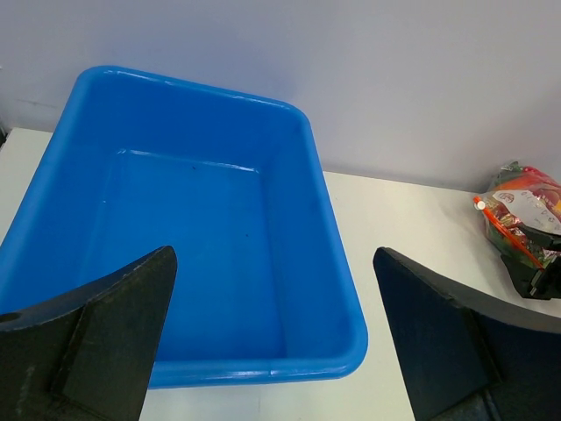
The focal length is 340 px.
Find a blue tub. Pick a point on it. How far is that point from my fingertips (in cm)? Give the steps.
Where the fingertips would meet: pixel (277, 258), depth: about 14.9 cm
Blue tub: pixel (264, 371), depth: about 26.6 cm
Ahead = object depth - fingertip depth = 26.6 - 14.9 = 11.7 cm
Right of the fingertips: about -1.2 cm
Down from the fingertips: about 10.4 cm
Distance = sqrt(ahead^2 + right^2 + down^2) = sqrt(11.7^2 + (-1.2)^2 + 10.4^2) = 15.7 cm
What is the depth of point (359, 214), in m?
0.607
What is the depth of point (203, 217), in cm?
49.3
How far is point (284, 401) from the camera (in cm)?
37.3
